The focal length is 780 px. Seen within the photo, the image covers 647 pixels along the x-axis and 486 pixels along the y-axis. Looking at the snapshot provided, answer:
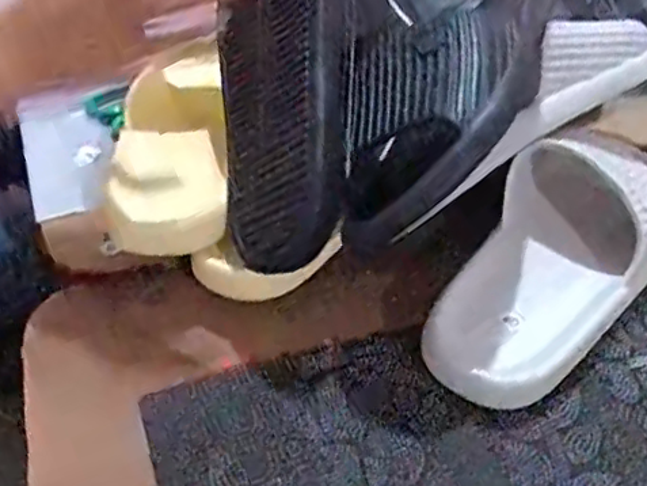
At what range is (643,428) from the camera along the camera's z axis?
419 mm

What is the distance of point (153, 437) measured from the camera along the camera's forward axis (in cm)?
41.8

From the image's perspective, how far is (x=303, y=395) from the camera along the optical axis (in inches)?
17.25

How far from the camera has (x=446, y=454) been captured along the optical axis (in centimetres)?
40.4

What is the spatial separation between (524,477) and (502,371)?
58 millimetres

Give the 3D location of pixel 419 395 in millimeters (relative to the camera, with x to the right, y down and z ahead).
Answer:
(53, 84, 428)

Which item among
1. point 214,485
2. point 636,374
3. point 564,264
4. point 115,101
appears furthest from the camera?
point 115,101

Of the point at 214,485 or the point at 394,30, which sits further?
the point at 394,30

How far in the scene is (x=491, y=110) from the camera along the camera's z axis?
539 millimetres

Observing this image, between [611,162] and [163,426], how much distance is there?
1.048 feet

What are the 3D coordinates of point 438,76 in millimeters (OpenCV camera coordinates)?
(74, -107, 498)

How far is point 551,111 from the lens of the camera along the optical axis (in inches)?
19.58

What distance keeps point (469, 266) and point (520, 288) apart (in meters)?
0.033

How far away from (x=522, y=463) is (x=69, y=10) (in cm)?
34.3

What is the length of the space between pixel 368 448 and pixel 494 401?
7.4cm

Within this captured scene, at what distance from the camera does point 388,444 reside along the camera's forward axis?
0.412 metres

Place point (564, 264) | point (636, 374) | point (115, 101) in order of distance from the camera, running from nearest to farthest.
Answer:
point (636, 374)
point (564, 264)
point (115, 101)

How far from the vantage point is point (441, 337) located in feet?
1.435

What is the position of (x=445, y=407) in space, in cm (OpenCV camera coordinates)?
(6.7, 9.0, 42.3)

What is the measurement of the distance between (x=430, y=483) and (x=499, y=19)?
1.058 feet

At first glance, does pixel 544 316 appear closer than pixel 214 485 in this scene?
No

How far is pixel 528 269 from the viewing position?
483 millimetres

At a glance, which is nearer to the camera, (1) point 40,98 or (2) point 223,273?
(2) point 223,273
